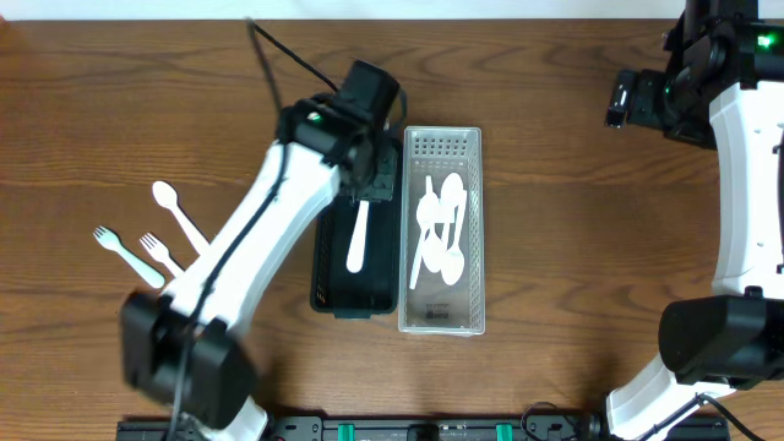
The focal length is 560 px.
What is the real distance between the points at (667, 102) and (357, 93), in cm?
33.8
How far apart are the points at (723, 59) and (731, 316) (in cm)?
22.0
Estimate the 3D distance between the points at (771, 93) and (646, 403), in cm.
33.3
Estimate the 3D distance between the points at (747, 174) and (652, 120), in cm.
21.4
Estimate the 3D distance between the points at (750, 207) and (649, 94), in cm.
24.8
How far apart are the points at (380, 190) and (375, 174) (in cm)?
2.0
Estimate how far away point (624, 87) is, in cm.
67.4
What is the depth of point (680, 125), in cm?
62.8
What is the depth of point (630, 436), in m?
0.652
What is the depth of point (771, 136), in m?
0.449
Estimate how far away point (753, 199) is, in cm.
44.2
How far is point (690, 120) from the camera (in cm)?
60.4
